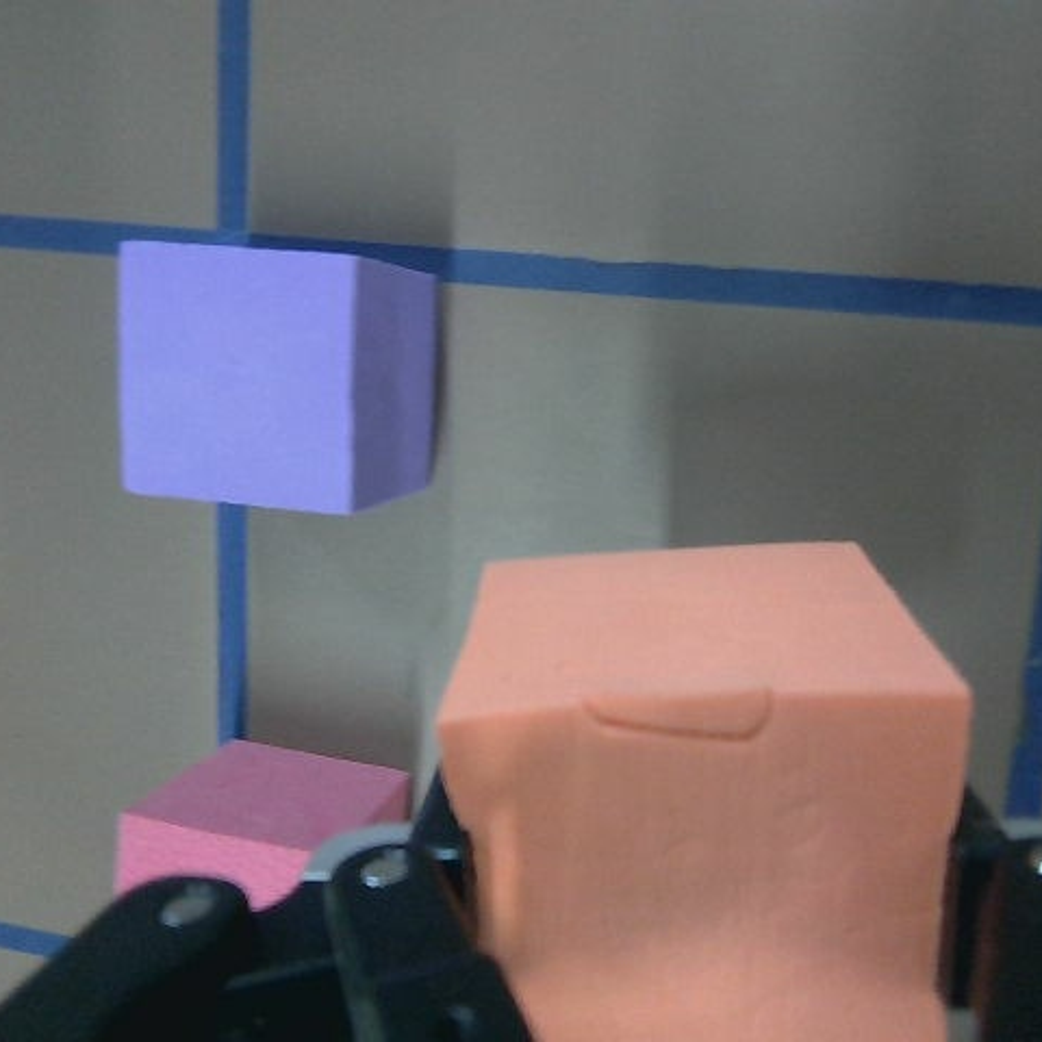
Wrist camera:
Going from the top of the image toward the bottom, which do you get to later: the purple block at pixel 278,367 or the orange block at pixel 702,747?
The orange block.
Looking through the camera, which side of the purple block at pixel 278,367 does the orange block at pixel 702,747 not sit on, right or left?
Left.
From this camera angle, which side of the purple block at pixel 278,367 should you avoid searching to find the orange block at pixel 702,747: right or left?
Left.
